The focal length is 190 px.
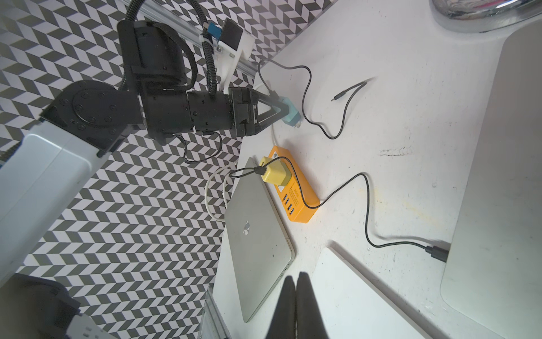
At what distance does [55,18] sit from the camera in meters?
0.42

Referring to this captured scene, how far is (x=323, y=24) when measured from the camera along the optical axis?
37.1cm

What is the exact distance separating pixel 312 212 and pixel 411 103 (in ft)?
0.58

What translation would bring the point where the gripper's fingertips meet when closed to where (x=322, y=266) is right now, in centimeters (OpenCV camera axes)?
(5.9, 6.5, 15.9)

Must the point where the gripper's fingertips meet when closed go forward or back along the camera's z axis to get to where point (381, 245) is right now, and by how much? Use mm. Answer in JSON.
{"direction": "forward", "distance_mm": 106}

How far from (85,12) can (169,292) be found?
72.8cm

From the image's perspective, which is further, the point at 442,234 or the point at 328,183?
the point at 328,183

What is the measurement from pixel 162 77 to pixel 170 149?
38.3 cm

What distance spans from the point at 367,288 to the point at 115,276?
648 mm

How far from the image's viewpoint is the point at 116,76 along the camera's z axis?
0.49 meters

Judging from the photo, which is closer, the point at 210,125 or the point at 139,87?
the point at 139,87

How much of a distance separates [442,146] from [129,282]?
752 mm

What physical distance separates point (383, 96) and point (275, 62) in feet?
1.13

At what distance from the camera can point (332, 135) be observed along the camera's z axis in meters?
0.29

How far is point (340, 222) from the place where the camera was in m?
0.25

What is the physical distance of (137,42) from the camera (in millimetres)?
206

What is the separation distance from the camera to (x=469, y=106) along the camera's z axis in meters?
0.17

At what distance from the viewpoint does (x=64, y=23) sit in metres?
0.43

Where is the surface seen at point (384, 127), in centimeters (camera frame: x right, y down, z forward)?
(12.9, -5.2, 23.1)

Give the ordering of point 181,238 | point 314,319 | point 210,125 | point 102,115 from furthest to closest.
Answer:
point 181,238
point 210,125
point 102,115
point 314,319

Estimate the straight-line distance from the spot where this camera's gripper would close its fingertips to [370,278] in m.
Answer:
0.16

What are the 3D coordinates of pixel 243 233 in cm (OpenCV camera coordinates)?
(-8.1, 13.1, 45.0)

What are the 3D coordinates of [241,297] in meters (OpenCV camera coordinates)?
(-0.077, 0.244, 0.402)

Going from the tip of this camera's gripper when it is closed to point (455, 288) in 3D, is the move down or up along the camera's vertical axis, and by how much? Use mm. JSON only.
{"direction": "down", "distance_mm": 33}

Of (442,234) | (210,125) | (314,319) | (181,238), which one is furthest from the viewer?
(181,238)

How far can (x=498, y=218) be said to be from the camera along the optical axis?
136 millimetres

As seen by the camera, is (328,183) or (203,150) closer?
(328,183)
